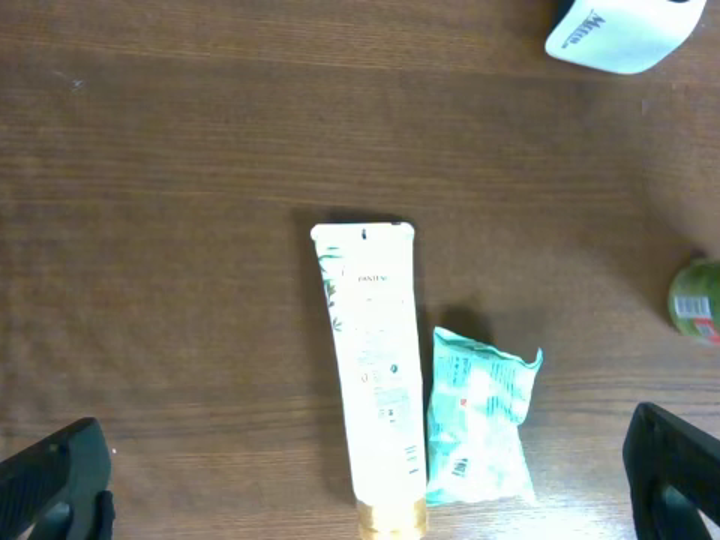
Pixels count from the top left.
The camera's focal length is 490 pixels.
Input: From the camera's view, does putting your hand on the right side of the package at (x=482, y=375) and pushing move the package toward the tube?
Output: Yes.
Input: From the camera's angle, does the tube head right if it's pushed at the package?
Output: Yes.
